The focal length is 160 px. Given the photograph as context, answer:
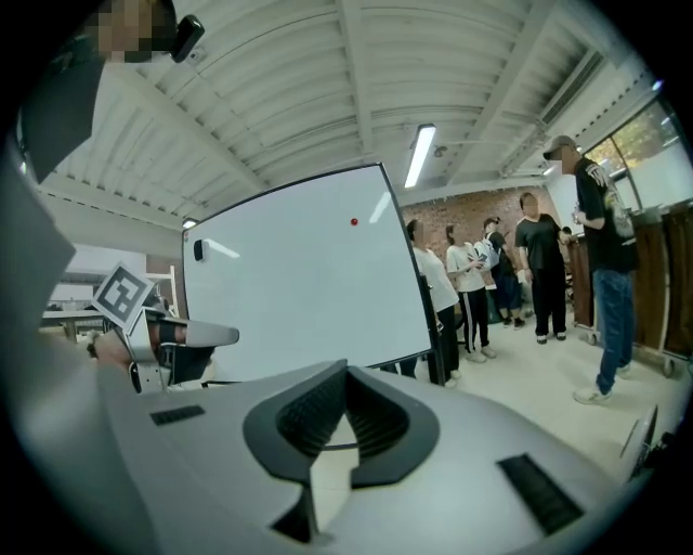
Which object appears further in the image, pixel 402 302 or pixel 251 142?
pixel 251 142

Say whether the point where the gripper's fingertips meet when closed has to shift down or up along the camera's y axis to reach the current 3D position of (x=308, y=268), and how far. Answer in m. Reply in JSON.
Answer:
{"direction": "up", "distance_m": 0.084}

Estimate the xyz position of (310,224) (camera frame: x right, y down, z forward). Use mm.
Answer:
(-159, -226, 704)

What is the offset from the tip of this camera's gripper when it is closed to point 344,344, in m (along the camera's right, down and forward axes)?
(0.003, 0.235, 0.551)

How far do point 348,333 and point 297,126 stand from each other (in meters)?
2.038

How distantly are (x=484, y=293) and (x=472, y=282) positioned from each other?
243 millimetres

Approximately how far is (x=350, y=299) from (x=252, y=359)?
0.549m

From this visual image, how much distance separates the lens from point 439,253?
2.818 metres

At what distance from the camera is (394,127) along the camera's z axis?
1596 mm

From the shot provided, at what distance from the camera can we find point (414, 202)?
287.2cm

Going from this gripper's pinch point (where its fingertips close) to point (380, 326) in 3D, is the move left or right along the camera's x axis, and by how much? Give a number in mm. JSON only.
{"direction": "right", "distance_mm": 152}

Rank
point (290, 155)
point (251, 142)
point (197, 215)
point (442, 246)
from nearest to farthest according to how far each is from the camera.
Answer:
point (251, 142)
point (290, 155)
point (197, 215)
point (442, 246)

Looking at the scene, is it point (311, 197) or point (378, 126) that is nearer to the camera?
point (311, 197)

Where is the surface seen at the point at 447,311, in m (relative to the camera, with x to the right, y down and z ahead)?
(0.959, 0.340, 1.380)

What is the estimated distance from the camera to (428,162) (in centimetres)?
236.7

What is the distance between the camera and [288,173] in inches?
81.60

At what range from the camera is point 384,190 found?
70.0cm

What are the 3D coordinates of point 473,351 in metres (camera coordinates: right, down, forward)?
(1.548, 0.922, 1.581)

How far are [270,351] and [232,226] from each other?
0.648 metres

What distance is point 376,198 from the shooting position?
699mm

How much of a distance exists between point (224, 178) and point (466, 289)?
327.2cm

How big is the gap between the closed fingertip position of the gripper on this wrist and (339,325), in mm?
579

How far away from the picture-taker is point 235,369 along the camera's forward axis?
0.669 meters

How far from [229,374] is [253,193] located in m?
2.513

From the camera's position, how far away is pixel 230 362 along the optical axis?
2.207 ft

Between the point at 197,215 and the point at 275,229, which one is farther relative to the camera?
the point at 197,215

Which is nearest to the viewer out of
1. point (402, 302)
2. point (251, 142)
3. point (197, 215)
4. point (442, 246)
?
point (402, 302)
